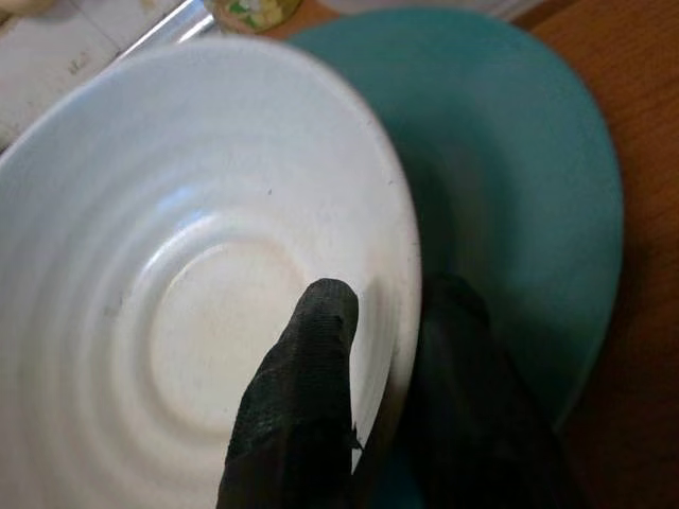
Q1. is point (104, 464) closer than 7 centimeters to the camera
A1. No

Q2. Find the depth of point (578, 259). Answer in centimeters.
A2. About 10.6 centimeters from the camera.

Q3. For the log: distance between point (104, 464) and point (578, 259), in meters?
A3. ~0.157 meters

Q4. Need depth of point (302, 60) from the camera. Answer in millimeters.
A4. Close to 107 millimeters.

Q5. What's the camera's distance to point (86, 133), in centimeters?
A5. That's 15.1 centimeters.

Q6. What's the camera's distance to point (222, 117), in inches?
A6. I'd say 5.7 inches.

